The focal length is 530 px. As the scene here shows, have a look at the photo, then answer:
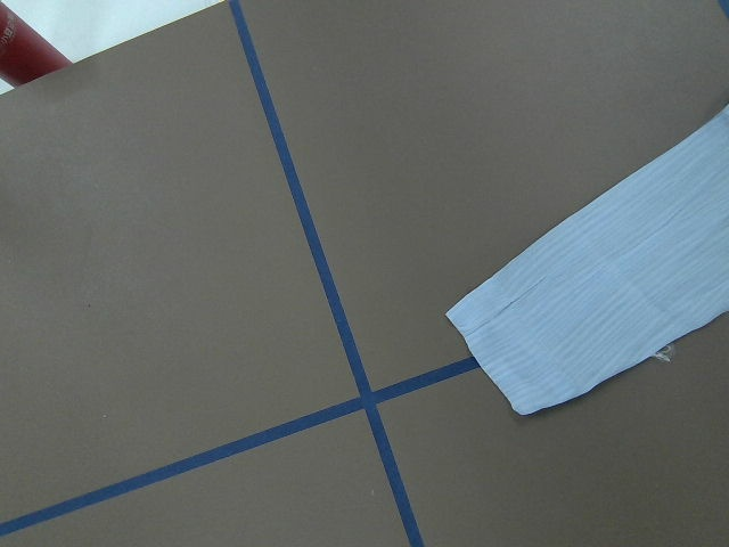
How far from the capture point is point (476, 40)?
18.58 inches

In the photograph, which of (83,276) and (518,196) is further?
(83,276)

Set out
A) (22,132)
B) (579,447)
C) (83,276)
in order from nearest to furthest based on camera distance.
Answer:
(579,447) → (83,276) → (22,132)

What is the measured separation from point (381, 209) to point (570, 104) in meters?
0.184

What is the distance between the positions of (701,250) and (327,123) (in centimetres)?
32.6

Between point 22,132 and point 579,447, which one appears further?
point 22,132

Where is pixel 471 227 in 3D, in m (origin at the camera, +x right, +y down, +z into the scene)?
(0.089, -0.041, 0.444)

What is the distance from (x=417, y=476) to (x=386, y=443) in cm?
3.4

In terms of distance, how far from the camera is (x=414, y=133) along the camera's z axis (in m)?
0.464

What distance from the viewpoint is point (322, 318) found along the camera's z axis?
44.6 centimetres

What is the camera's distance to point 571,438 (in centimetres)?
40.7

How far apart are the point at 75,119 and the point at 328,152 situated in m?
0.252

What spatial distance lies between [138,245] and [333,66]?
0.240m

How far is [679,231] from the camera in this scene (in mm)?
422

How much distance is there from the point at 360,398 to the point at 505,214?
19.3cm

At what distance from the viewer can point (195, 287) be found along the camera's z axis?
1.523 feet

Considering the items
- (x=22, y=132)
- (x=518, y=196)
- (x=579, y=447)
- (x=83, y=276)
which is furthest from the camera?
(x=22, y=132)

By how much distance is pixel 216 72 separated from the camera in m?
0.498

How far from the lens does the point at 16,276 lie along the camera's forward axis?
0.487m

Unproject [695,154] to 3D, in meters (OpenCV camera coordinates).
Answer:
(0.270, -0.100, 0.431)

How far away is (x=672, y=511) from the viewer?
39.0cm

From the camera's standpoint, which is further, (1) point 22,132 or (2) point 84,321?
(1) point 22,132

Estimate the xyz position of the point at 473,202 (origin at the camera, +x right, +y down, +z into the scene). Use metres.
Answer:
(0.091, -0.063, 0.447)
